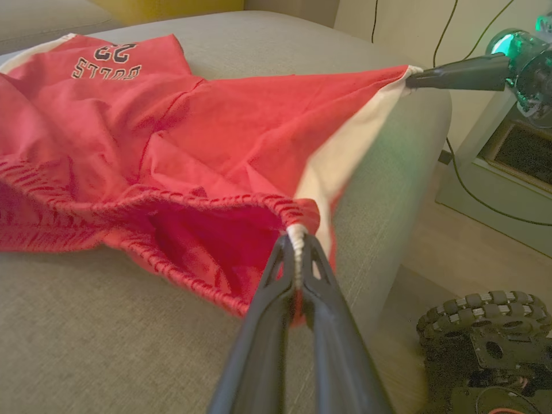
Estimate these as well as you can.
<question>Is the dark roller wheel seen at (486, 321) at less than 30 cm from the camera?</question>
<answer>no</answer>
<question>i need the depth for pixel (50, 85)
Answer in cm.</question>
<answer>around 23.6 cm</answer>
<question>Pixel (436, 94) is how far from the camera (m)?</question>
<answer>around 0.458 m</answer>
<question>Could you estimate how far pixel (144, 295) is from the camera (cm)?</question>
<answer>around 15.6 cm</answer>
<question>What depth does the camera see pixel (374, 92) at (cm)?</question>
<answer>around 25.2 cm</answer>
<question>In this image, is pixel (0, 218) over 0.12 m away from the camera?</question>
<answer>yes</answer>
